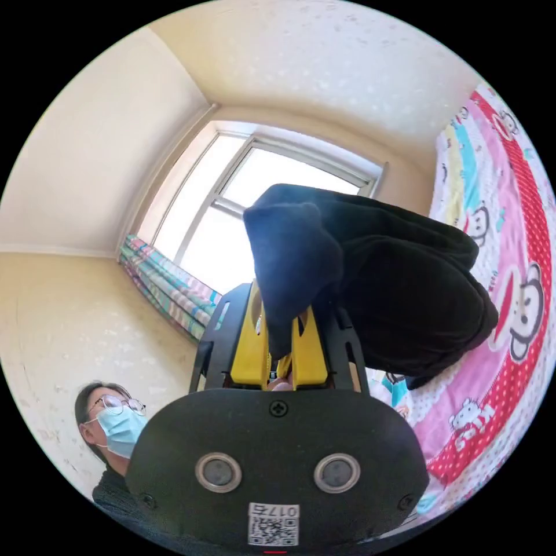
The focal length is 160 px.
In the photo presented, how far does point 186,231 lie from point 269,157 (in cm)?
106.3

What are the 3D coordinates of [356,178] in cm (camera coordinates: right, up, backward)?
(66.9, 89.7, -111.3)

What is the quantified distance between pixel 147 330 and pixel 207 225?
38.95 inches

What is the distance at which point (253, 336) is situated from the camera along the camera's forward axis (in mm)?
75

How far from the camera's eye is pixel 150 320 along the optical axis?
40.21 inches

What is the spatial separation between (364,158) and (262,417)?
151.2 centimetres

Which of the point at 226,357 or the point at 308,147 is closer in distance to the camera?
the point at 226,357

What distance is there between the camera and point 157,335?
0.96m

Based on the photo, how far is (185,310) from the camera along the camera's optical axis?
1.02 meters

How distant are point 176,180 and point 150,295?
4.035 ft

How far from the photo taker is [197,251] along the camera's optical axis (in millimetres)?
1326

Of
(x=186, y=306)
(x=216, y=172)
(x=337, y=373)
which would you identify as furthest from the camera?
(x=216, y=172)

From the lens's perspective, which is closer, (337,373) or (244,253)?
(337,373)

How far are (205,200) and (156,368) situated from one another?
4.593ft

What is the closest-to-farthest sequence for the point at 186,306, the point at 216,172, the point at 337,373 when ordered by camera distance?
the point at 337,373
the point at 186,306
the point at 216,172

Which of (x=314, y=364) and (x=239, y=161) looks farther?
(x=239, y=161)

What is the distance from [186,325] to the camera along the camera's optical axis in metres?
1.02

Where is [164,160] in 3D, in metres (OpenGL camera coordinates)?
(-1.169, 1.274, -1.145)

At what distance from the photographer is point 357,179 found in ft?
3.65

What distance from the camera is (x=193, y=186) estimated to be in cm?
138.5

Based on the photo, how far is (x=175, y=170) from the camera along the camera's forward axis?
50.39 inches

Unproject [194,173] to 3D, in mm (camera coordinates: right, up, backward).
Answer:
(-906, 1199, -1391)

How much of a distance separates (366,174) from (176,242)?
73.26 inches
